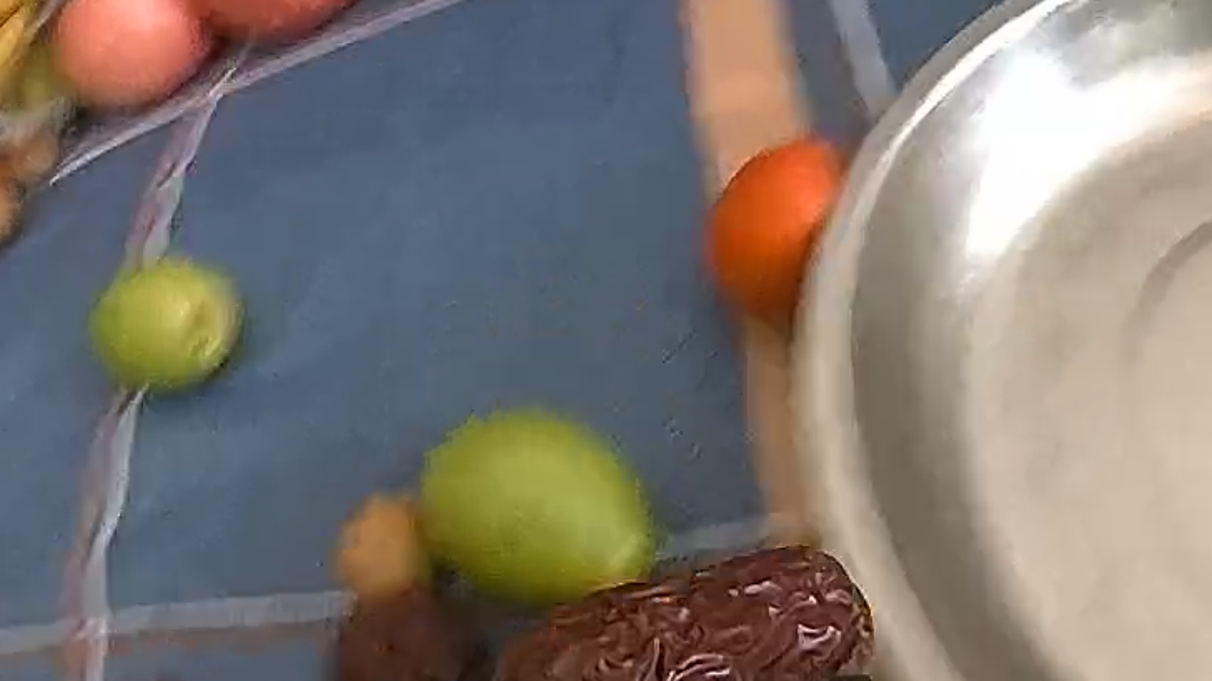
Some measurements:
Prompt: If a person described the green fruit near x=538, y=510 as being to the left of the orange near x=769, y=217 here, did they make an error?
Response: no

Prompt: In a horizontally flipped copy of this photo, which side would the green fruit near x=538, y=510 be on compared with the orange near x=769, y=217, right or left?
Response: right

